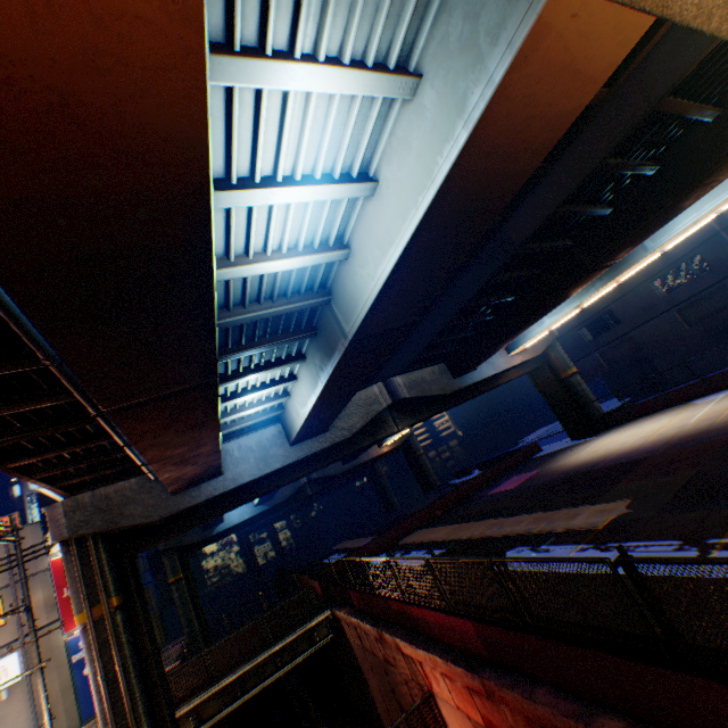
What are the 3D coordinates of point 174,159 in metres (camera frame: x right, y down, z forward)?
(-1.76, -1.89, 3.37)

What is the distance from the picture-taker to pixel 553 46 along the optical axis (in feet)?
13.8

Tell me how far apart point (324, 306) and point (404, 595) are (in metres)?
8.53

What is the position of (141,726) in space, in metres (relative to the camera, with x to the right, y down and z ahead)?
(-7.80, 12.71, 12.77)

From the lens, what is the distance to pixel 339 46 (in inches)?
185

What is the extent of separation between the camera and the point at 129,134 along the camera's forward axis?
3025mm

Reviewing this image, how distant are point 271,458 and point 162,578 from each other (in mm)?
58969

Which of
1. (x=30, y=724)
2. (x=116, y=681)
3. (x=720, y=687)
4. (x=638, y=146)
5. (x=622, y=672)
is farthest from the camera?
(x=30, y=724)

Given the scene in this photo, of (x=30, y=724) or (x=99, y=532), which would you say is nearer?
(x=99, y=532)

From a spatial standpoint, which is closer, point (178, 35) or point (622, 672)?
point (178, 35)

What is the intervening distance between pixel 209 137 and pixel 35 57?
1209 mm

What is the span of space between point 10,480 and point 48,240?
6045 centimetres

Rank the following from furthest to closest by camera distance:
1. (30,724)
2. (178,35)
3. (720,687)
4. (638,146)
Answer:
1. (30,724)
2. (638,146)
3. (720,687)
4. (178,35)

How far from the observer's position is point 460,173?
5461 millimetres

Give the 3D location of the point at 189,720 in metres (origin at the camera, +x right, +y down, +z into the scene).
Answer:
(-7.73, 15.80, 16.12)

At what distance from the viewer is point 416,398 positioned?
22.1 meters

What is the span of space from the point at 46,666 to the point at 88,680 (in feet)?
8.22

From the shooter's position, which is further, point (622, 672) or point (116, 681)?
point (116, 681)

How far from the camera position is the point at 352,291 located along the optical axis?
28.3 feet

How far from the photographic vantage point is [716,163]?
10.8 m

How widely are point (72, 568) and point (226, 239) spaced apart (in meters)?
15.2

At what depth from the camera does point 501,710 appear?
7.27 m

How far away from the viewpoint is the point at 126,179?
333 centimetres
